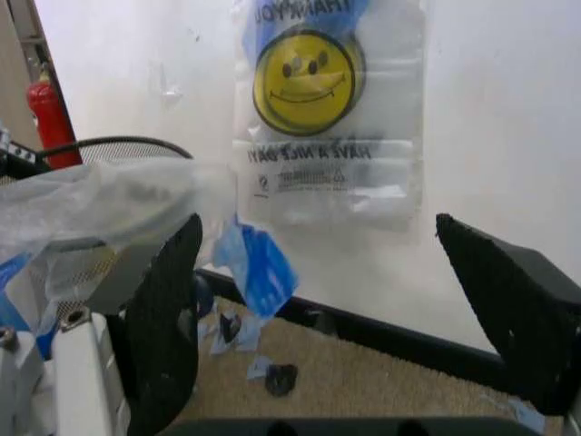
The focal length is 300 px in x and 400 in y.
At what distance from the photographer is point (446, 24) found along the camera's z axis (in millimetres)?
367

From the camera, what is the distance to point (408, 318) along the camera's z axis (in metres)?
0.529

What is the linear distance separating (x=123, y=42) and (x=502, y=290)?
0.766 metres

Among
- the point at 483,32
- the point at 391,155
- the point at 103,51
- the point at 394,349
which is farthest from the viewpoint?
the point at 103,51

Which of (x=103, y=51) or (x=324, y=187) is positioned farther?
(x=103, y=51)

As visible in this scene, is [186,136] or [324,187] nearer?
[324,187]

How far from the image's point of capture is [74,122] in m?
0.755

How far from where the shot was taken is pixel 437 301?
0.497 m

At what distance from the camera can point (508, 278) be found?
8.9 centimetres

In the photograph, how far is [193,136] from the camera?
624 mm

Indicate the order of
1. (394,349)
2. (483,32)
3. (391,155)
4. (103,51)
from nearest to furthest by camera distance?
(483,32)
(391,155)
(394,349)
(103,51)

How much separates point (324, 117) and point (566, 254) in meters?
0.362

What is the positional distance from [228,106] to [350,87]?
24.3 centimetres

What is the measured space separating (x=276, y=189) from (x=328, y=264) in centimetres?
15.8

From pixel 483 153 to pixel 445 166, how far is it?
4.8cm

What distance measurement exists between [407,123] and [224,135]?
13.40 inches

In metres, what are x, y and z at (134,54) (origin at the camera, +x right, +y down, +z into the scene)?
(-0.337, -0.273, 0.632)

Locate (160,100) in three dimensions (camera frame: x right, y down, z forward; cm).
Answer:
(-28.3, -19.8, 63.8)

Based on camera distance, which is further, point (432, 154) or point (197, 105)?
point (197, 105)

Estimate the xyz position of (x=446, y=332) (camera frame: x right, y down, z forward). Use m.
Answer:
(0.272, 0.145, 0.507)

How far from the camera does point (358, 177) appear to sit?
1.514 feet

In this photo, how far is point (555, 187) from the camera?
1.246 ft

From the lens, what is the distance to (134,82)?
2.155 feet
